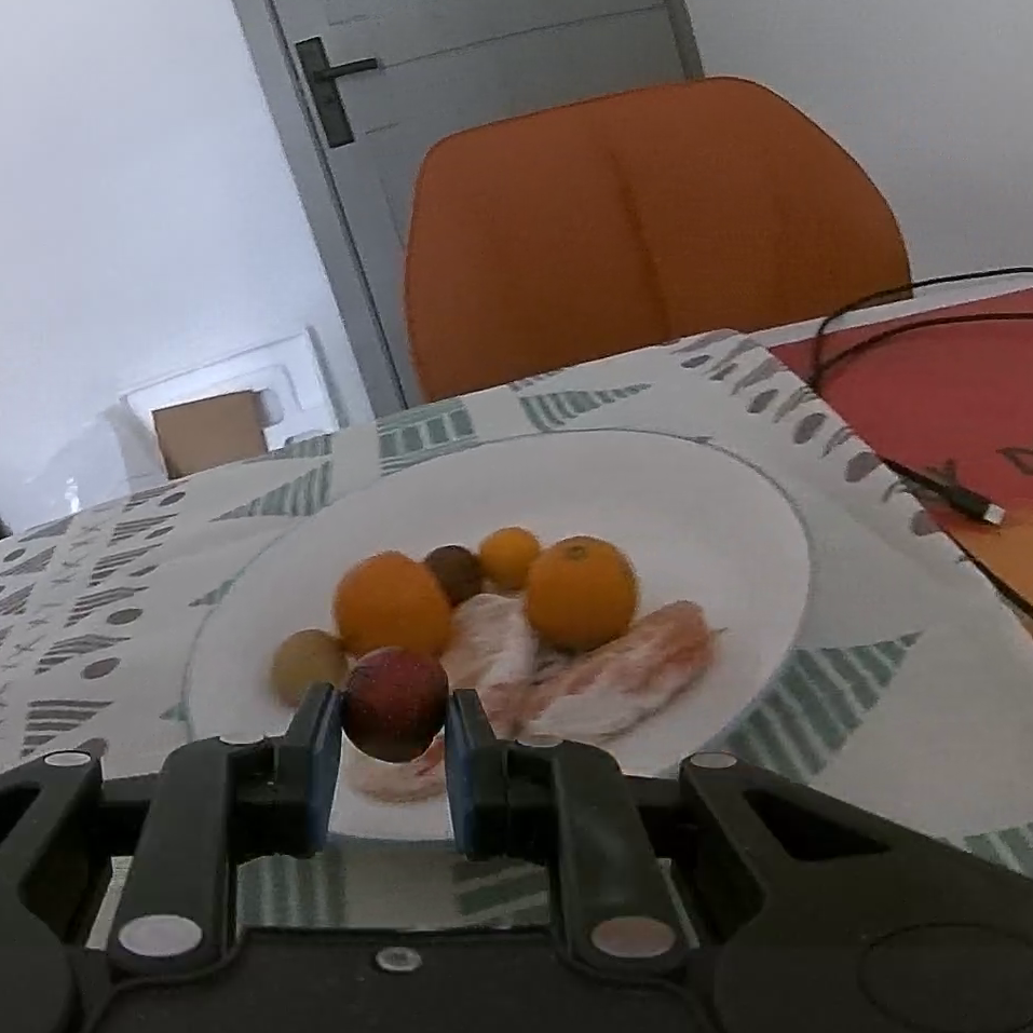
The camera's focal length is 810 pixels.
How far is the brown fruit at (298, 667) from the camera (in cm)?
29.1
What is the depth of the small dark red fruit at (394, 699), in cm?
14.5
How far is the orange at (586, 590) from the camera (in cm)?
27.0
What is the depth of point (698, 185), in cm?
69.6
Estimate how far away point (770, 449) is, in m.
0.338
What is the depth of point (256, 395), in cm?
174.6
